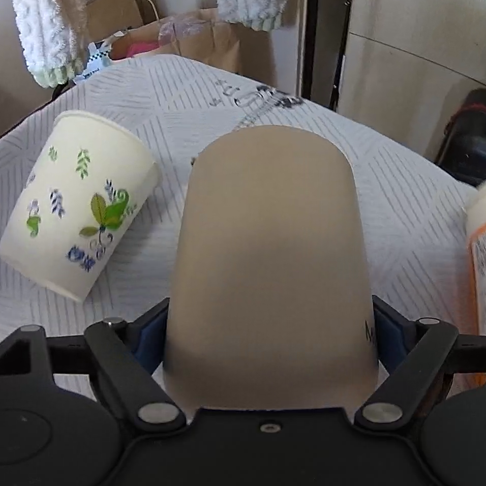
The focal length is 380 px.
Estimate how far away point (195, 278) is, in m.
0.109
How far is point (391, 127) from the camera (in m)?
0.837
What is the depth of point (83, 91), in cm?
27.3
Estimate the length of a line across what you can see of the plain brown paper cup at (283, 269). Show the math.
Real size ≈ 6.0 cm
Edge pixels: (174, 269), (367, 269)
Apparent size = 367 − 174 = 193 px
